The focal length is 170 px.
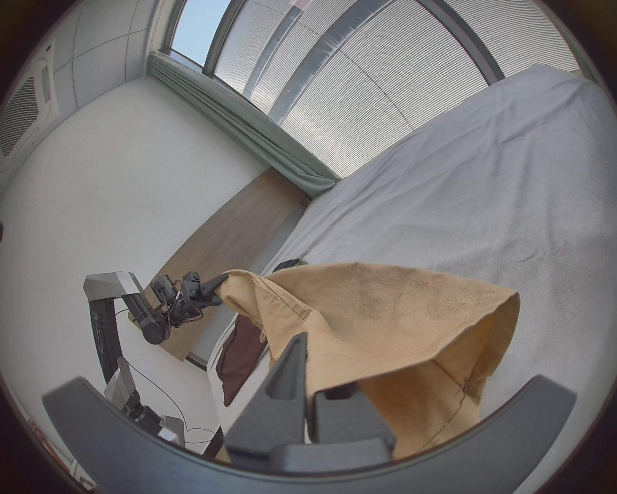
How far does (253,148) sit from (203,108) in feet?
2.16

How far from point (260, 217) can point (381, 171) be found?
842 millimetres

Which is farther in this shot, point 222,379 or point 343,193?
point 343,193

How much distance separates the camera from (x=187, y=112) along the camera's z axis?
106.5cm

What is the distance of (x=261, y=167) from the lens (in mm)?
1360

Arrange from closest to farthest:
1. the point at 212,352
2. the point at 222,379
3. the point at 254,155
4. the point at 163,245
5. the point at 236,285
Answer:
the point at 236,285, the point at 222,379, the point at 212,352, the point at 163,245, the point at 254,155

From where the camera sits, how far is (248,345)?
1.399 feet

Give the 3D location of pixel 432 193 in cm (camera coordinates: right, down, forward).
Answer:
(28.3, -12.3, 31.6)

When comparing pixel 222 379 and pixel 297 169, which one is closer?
pixel 222 379

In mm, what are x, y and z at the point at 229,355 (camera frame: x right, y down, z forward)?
(-257, 353, 450)

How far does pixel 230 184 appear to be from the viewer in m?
1.15

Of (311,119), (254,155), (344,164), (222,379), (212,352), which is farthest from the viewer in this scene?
(254,155)

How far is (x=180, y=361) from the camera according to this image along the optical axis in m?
0.62

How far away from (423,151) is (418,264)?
0.51 m

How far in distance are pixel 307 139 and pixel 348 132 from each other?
0.32 m

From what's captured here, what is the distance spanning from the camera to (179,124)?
3.289 feet

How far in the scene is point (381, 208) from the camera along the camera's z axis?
0.45 metres

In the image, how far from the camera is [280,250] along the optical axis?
1.04m

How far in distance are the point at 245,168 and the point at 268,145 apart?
0.29m

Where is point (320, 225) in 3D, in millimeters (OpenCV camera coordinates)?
(56, -100, 767)

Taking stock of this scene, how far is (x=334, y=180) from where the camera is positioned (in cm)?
124.8

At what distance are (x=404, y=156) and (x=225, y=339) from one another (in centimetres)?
115.2

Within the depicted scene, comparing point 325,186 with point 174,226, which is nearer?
point 174,226
